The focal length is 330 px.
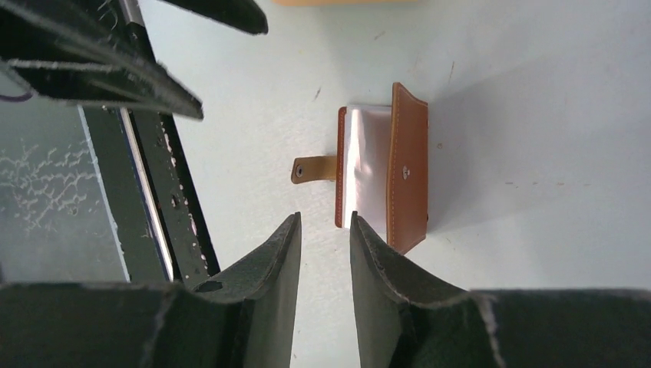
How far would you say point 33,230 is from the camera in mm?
471

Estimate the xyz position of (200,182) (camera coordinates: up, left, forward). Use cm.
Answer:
(0.1, 13.7, 35.4)

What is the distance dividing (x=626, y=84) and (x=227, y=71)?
1.062ft

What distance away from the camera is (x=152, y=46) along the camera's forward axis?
1.233ft

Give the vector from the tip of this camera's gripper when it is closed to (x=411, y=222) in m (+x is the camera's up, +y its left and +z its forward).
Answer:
(-0.010, -0.060, 0.080)

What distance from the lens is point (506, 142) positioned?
0.24 m

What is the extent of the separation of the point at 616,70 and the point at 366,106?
0.547 ft

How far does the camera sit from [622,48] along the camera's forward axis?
0.698 ft

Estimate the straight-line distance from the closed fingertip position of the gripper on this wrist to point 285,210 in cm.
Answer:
17.0

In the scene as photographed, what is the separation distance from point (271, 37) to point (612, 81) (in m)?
0.27

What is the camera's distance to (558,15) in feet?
0.74

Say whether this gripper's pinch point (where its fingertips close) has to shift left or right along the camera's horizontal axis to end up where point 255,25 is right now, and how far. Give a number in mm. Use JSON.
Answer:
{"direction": "left", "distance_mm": 38}

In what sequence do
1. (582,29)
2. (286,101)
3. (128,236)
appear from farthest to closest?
(128,236), (286,101), (582,29)

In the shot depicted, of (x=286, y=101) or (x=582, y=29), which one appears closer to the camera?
(x=582, y=29)

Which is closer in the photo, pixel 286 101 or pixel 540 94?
pixel 540 94

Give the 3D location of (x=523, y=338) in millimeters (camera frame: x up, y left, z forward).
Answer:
(-14, -18, 30)

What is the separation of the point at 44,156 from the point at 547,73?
0.59 meters

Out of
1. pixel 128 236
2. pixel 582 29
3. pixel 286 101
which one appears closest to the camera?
pixel 582 29

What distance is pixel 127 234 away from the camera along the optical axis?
0.39m

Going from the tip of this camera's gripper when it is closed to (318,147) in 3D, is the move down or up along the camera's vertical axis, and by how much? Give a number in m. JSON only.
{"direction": "up", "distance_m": 0.050}

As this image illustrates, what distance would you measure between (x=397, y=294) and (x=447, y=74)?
0.23 m

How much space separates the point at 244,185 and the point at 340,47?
0.16 m

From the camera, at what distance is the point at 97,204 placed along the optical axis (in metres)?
0.41

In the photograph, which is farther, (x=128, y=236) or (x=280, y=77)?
(x=128, y=236)

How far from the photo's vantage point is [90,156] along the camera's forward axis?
416mm

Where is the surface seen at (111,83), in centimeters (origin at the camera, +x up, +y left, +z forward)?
(4.5, 9.8, 14.8)

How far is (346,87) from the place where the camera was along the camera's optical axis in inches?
11.27
